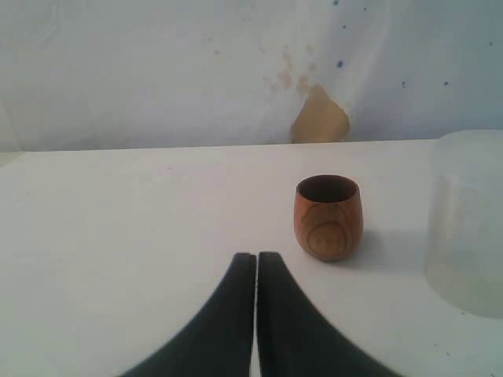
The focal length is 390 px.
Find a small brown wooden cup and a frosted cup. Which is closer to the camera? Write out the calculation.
Small brown wooden cup: at (327, 214), depth ≈ 38.8 cm
Frosted cup: at (465, 224), depth ≈ 45.7 cm
Comparison: 38.8 < 45.7
Closer to the camera: small brown wooden cup
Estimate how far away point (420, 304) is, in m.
0.36
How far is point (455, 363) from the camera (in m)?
0.30
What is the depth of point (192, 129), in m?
0.80
